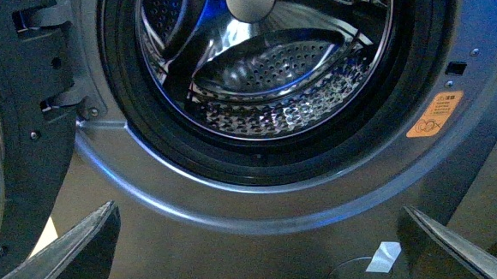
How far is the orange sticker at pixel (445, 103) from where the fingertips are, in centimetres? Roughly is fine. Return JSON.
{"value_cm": 39}
